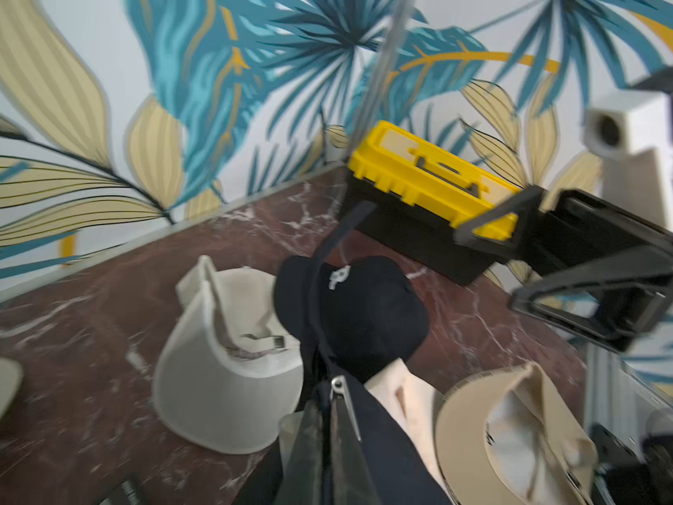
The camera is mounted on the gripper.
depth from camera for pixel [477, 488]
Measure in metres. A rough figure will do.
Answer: 0.36 m.
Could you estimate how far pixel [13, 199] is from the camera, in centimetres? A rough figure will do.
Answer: 31 cm.
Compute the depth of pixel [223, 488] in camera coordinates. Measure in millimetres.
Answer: 301 mm.
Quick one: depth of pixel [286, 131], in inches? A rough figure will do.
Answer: 24 in.
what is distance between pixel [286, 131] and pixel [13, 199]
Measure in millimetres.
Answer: 438 mm.
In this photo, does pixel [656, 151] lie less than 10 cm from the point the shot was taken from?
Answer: No.
